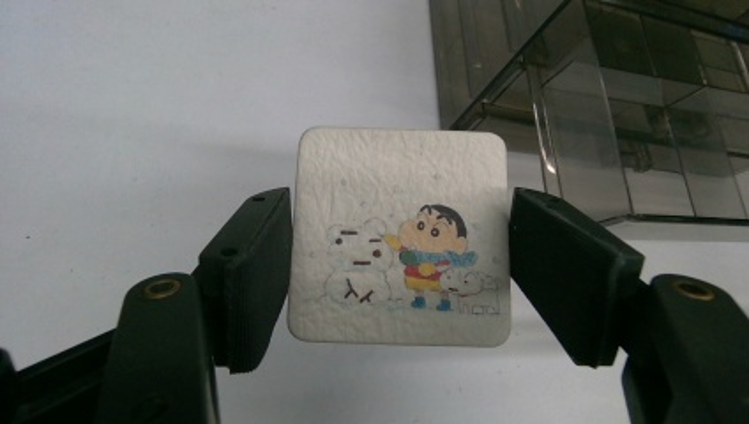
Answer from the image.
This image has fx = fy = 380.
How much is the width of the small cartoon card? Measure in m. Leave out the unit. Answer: 0.051
